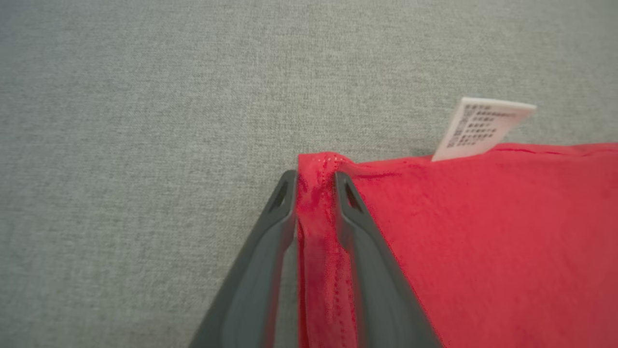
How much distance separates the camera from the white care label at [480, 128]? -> 9.0 cm.
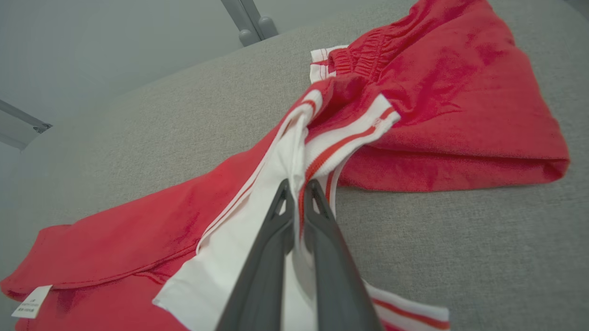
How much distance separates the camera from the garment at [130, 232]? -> 22.8 cm.
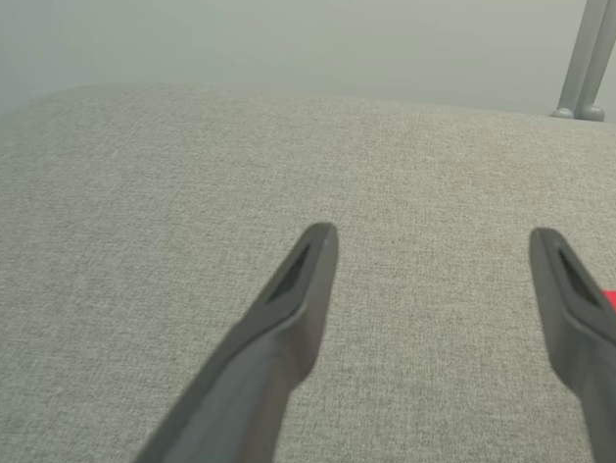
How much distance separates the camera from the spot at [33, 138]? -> 38.6 cm.
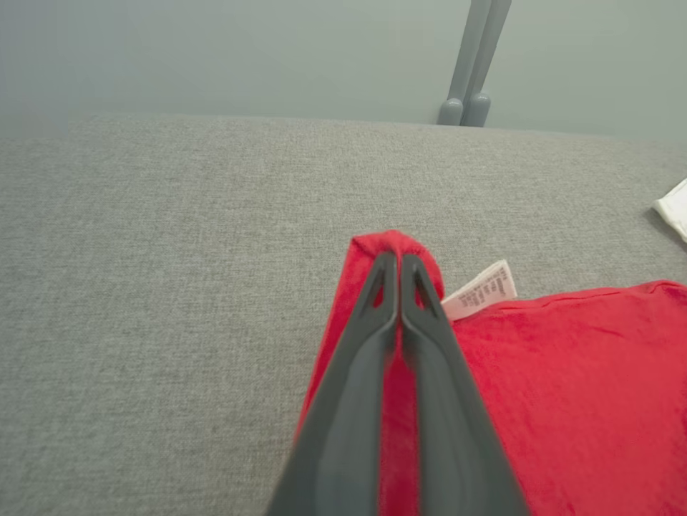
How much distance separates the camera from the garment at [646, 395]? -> 13.0 cm.
